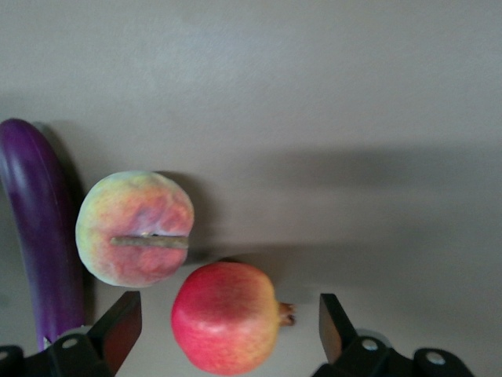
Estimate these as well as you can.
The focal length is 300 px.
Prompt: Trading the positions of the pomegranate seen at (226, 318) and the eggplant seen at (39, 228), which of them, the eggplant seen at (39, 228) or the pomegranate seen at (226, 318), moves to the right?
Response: The eggplant

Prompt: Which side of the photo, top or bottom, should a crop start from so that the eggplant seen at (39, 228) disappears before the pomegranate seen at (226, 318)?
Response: Top

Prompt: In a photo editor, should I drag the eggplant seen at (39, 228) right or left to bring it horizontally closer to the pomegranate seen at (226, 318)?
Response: Right

